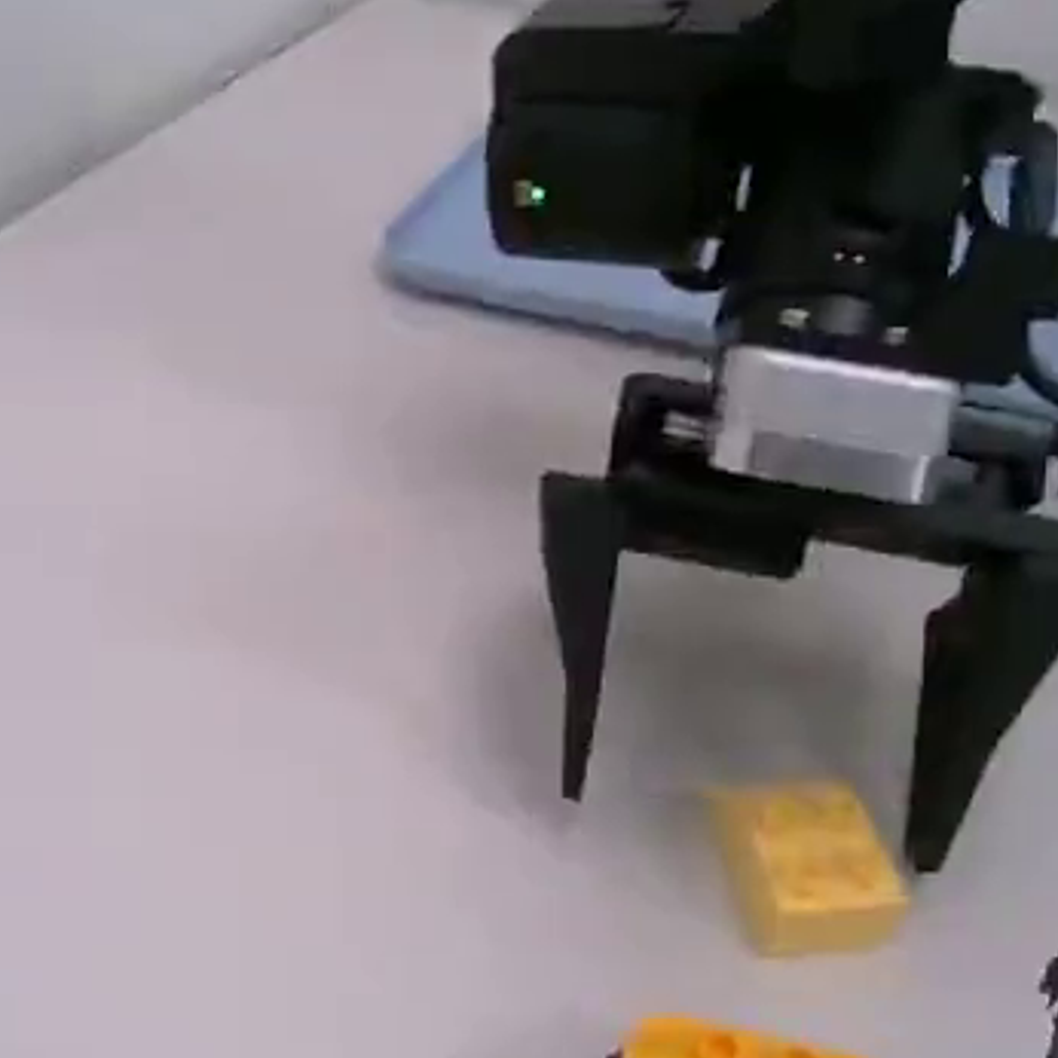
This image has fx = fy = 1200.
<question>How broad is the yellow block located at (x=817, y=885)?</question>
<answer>3.6 centimetres</answer>
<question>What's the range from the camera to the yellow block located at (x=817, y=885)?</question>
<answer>28.1 centimetres</answer>
